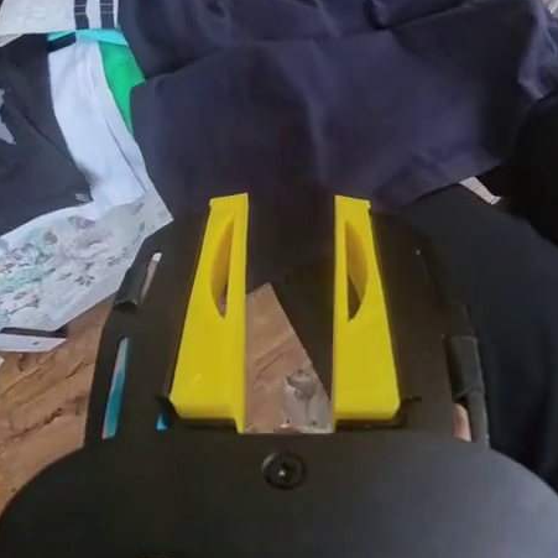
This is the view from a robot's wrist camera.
[request] So how far away from us is the spot at (42, 444) in this picture, in centimeters?
[reply] 76.3 cm
[request] So how far away from us is the spot at (47, 283) in this picture, in centimeters?
[reply] 44.6 cm
[request] So how far away from us is the spot at (376, 483) in this picture, in centimeters?
[reply] 5.2 cm
[request] So how far away from us is the spot at (42, 332) in this picture, in centimeters?
[reply] 69.9 cm
[request] So how far away from us is the spot at (5, 76) in this picture, in centimeters?
[reply] 21.2 cm
